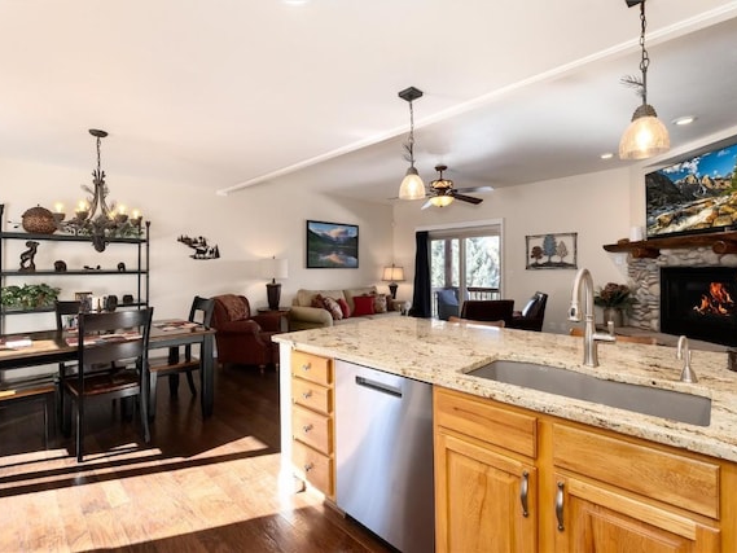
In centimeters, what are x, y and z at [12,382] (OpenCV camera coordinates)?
(-383, 114, 416)

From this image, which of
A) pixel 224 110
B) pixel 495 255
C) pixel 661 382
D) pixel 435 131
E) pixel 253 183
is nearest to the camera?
pixel 661 382

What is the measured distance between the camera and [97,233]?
361 centimetres

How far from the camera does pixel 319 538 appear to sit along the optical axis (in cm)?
192

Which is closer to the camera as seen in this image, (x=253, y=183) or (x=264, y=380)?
(x=264, y=380)

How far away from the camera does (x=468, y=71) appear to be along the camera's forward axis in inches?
98.3

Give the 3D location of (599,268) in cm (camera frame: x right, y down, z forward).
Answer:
(323, -11, 565)

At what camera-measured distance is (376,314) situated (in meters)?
7.04

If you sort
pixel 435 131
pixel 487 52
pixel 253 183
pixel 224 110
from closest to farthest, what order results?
pixel 487 52
pixel 224 110
pixel 435 131
pixel 253 183

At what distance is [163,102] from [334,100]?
1245mm

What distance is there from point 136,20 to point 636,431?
8.64ft

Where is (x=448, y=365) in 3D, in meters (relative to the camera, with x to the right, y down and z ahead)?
(0.34, 0.38, 1.68)

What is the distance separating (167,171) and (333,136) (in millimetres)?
2374

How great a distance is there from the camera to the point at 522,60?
2364mm

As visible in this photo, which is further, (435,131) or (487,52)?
(435,131)

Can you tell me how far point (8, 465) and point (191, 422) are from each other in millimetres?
1158

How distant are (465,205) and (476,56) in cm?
495

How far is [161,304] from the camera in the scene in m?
5.28

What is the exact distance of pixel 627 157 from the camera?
179 cm

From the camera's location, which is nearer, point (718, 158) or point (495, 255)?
point (718, 158)

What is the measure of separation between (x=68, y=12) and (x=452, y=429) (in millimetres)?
2558

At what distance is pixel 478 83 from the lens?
2648 mm

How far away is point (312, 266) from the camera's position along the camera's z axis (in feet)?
22.7
